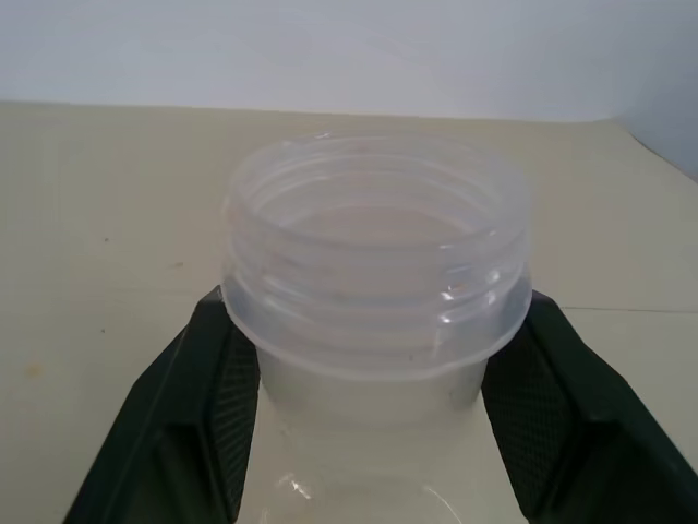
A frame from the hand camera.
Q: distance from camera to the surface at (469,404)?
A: 3.1 in
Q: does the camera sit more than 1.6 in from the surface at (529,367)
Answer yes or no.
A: yes
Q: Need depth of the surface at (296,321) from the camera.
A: 2.7 in
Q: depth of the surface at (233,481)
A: 2.6 in
